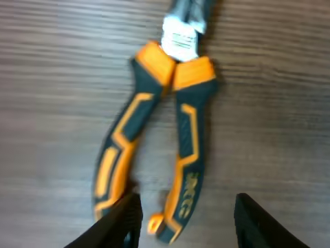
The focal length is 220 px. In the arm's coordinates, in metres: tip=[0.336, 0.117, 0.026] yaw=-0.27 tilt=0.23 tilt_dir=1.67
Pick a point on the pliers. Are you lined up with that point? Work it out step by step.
Pliers: pixel (188, 141)
Going straight down, the gripper lands at: (191, 183)
Error right in the image ≈ -0.002 m
Error up in the image ≈ 0.022 m
Image right, in the arm's axes = (cos(yaw), sin(yaw)) = (cos(-0.27), sin(-0.27)) = (0.964, -0.267)
Image up, in the arm's axes = (-sin(yaw), cos(yaw)) = (0.267, 0.964)
Move = error right × image right + error up × image up = -0.002 × (0.964, -0.267) + 0.022 × (0.267, 0.964) = (0.004, 0.022) m
New position = tip + move = (0.336, 0.117) + (0.004, 0.022) = (0.340, 0.139) m
Distance to move = √(0.004² + 0.022²) = 0.022 m
Lined up (within 0.02 m)? 0.022 ≥ 0.02, so no
